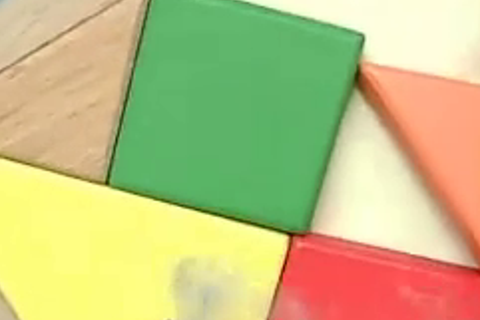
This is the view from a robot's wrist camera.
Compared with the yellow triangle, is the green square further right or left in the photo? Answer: right
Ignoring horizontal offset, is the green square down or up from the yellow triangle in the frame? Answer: up
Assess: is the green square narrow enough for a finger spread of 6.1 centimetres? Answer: yes
